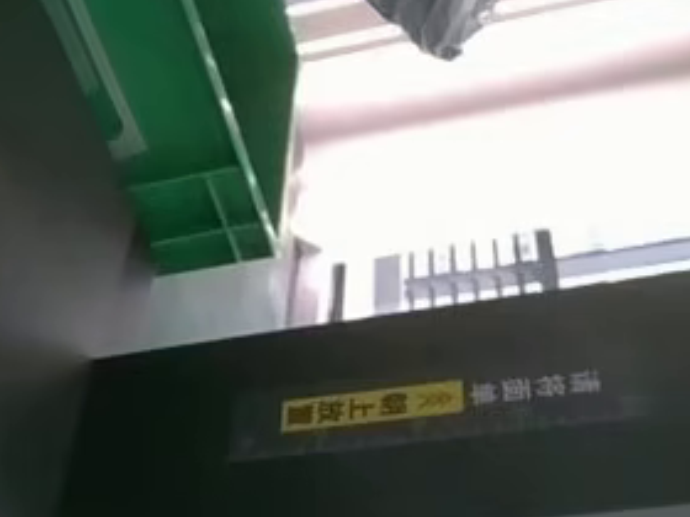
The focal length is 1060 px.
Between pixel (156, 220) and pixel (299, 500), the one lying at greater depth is pixel (156, 220).
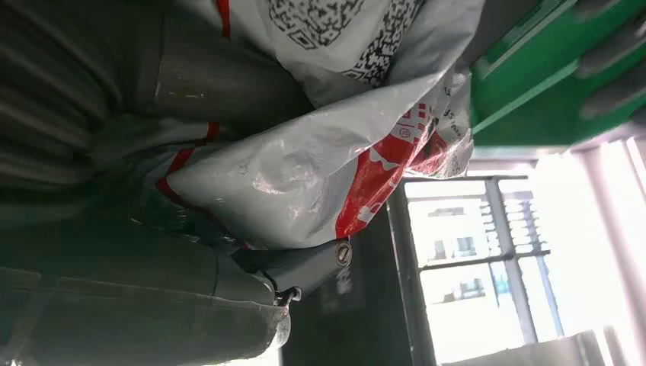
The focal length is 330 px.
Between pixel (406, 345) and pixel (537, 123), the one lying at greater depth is pixel (537, 123).
